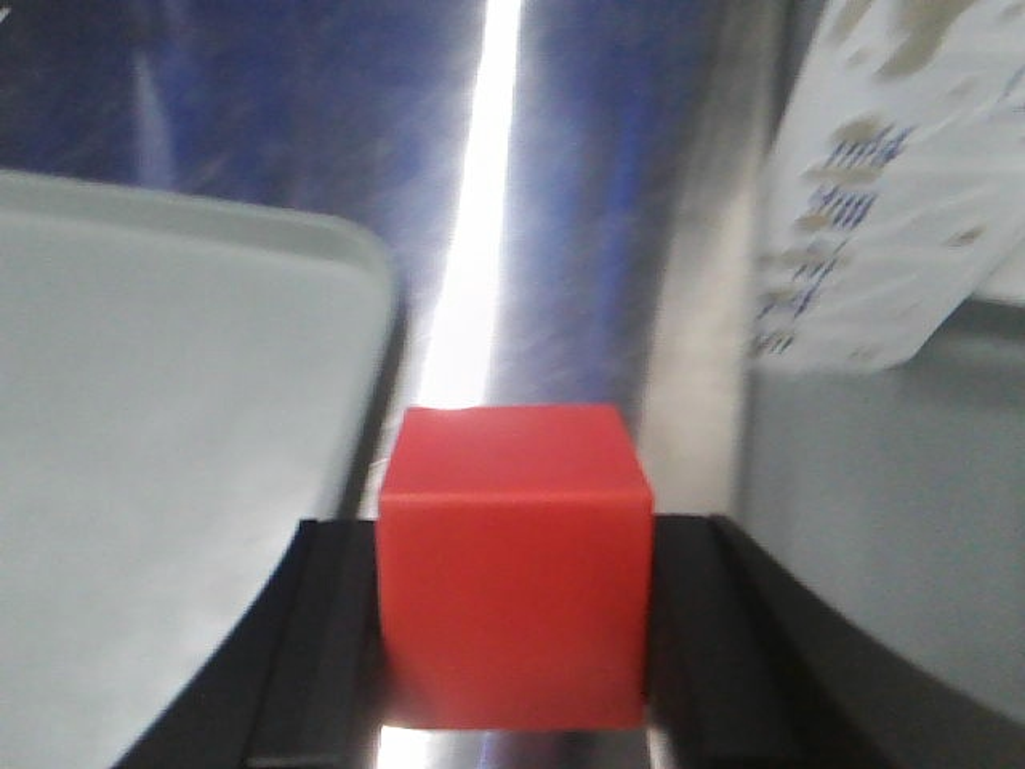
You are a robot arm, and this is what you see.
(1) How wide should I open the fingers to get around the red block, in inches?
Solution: 1.4 inches
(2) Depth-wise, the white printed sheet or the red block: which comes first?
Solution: the red block
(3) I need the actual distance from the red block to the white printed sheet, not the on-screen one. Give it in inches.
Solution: 31.6 inches
